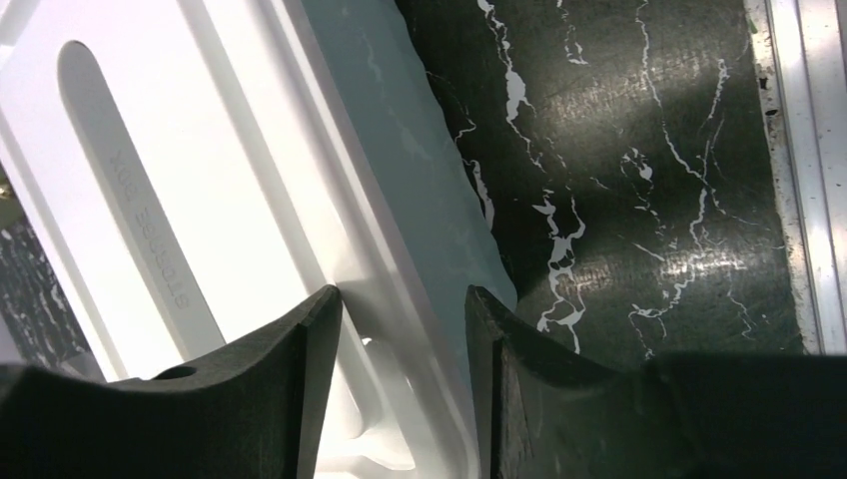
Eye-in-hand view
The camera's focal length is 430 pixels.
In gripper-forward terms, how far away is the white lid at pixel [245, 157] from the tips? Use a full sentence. Only counting the approach direction, the white lid at pixel [245, 157] is forward of the fingertip plane by 4.1 centimeters.
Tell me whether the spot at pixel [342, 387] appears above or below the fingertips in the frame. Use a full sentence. In the frame, the spot at pixel [342, 387] is below the fingertips.
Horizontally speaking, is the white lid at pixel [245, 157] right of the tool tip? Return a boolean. false
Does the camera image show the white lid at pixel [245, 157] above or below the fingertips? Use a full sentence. In the camera image, the white lid at pixel [245, 157] is above the fingertips.
